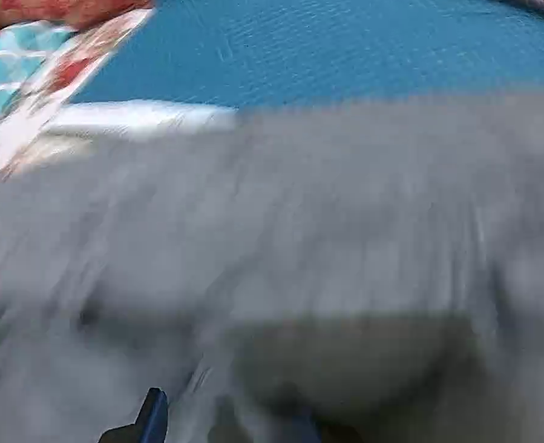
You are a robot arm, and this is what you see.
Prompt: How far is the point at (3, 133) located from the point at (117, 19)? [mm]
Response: Around 295 millimeters

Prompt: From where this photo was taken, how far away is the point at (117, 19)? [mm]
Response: Around 584 millimeters

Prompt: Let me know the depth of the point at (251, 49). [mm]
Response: Around 351 millimeters

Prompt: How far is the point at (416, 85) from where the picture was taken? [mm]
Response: Around 259 millimeters

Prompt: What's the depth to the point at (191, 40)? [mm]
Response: Around 409 millimeters

